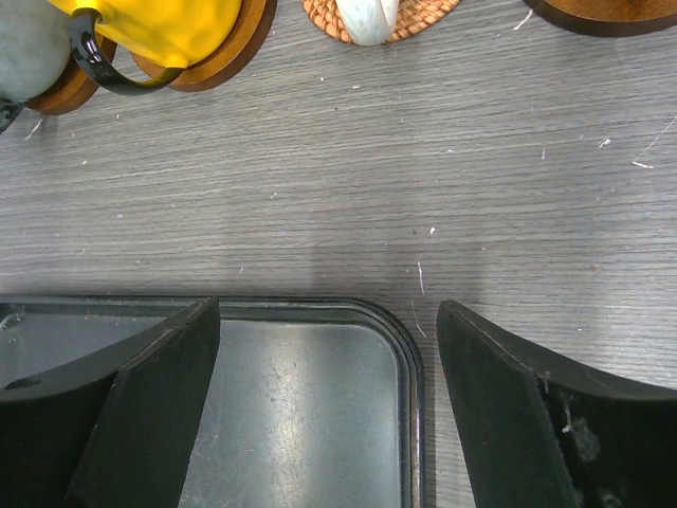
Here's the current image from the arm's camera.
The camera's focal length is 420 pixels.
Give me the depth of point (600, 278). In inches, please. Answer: About 7.3 in
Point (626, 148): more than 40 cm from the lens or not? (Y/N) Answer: N
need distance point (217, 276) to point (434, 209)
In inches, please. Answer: About 5.3 in
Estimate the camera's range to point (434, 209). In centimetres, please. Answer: About 21.3 cm
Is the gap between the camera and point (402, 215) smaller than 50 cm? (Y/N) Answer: Y
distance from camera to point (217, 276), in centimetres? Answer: About 25.4 cm
